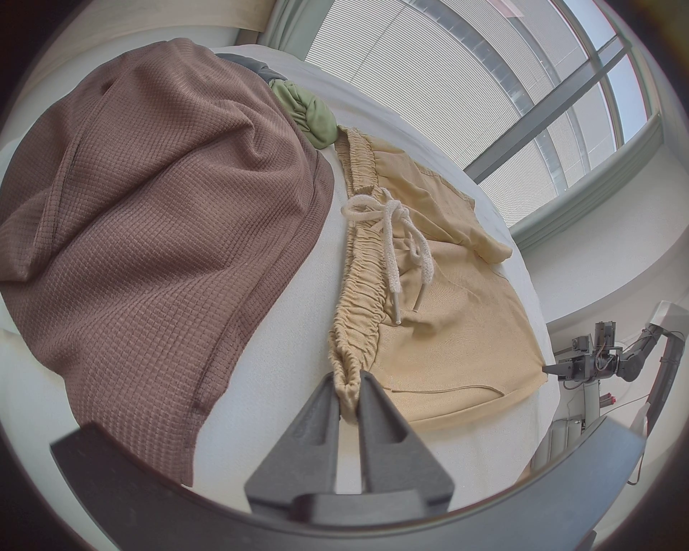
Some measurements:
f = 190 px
Input: Camera distance of the surface at (424,340)? Use inches. Number only.
Output: 5.9
Input: Tell me the distance from the viewpoint to the surface at (454,290). Use inches. Number only.
Output: 7.9
Input: Quick one: depth of the surface at (190,152)? Use inches. Number only.
Output: 3.0
Input: Need depth of the surface at (291,212) from the camera. Use inches. Number only.
Output: 5.2
Input: i need the depth for the surface at (354,269)
Use inches. Number only.
Output: 5.0
